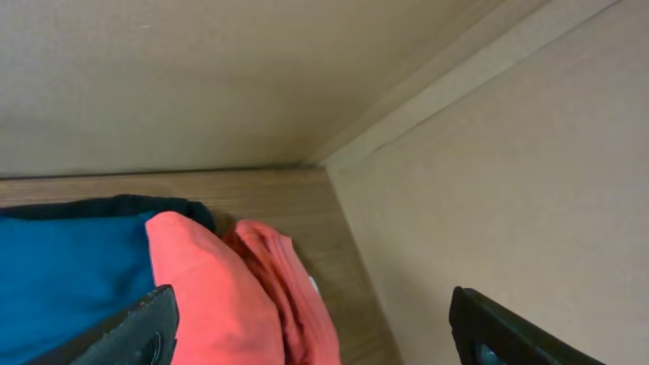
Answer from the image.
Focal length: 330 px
Let me know the depth of the spot at pixel (188,115). A rough figure will do.
29 cm
Distance between the spot at pixel (64,27) and the spot at pixel (19,40) please
A rough figure will do.
2 cm
Along the optical axis, what's the offset from the spot at pixel (154,344) to the spot at pixel (183,277)? A rough figure will do.
13 cm
How far is the spot at pixel (19,40) from where the picture was taken? A rough figure will do.
17 cm
depth from camera for the spot at pixel (552,54)
A rough figure will do.
29 cm
Which object has the greater depth, the spot at pixel (394,19) or the spot at pixel (64,27)?
the spot at pixel (394,19)
How far do you reckon the spot at pixel (183,277) is from the spot at pixel (154,344)? A rough figure will do.
14 cm
